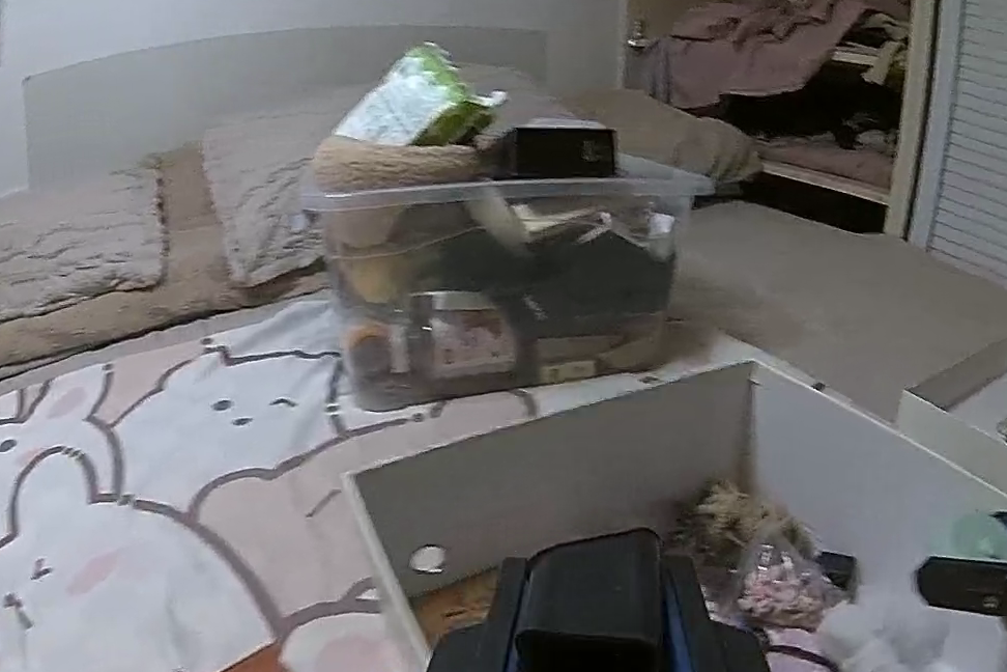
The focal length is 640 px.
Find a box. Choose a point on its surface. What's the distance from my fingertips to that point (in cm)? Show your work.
Where the fingertips would meet: at (590, 582), depth ≈ 13.1 cm
Box: at (462, 286), depth ≈ 55.1 cm
Forward = object depth − fingertip depth = 55.1 − 13.1 = 42.0 cm
Right of the fingertips ≈ -11.5 cm
Down from the fingertips ≈ -15.0 cm
Straight-line distance = √(forward² + right² + down²) = √(42.0² + (-11.5)² + (-15.0)²) = 46.1 cm
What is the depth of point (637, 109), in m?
1.291
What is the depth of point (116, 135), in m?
0.855
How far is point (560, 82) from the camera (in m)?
1.411
